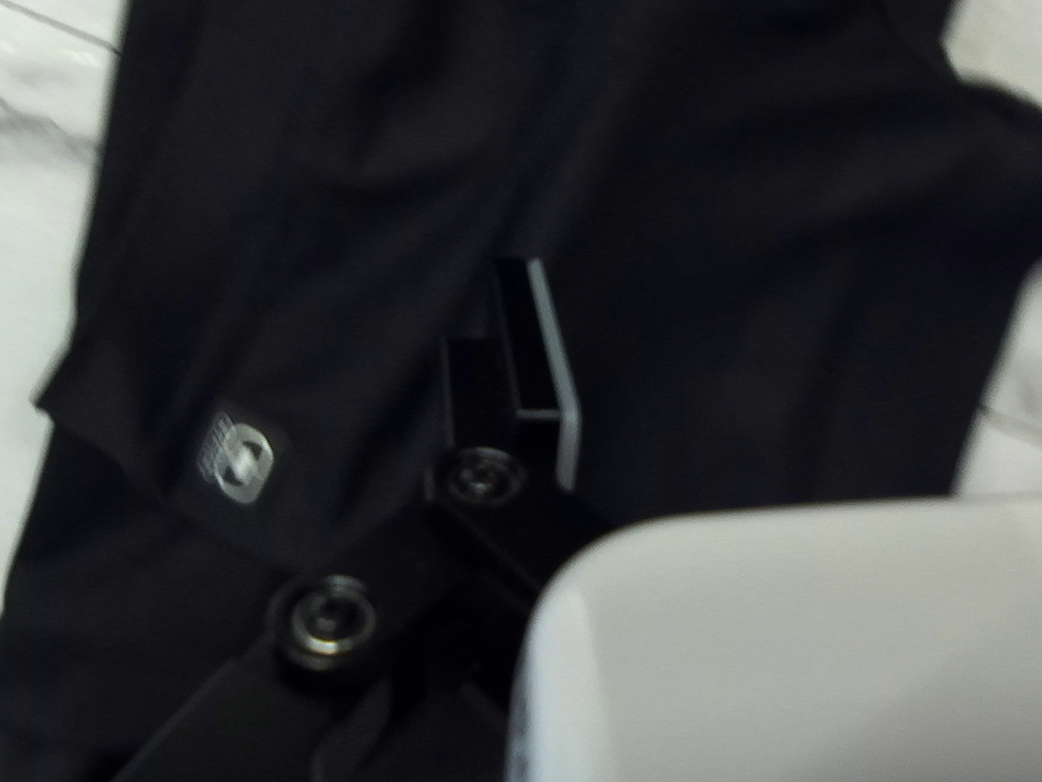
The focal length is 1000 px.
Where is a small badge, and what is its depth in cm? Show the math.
Position in the image: (236, 447)
Opposite edges: (203, 445), (268, 475)
Span in pixels = sqrt((268 - 203)**2 + (475 - 445)**2) = 72 px
True span ~ 1.8 cm
Depth = focal length * true span / span in pixels = 1000 * 1.8 / 72 = 25.0 cm
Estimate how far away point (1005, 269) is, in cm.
25.8
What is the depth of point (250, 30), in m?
0.225
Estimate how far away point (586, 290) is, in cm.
24.2
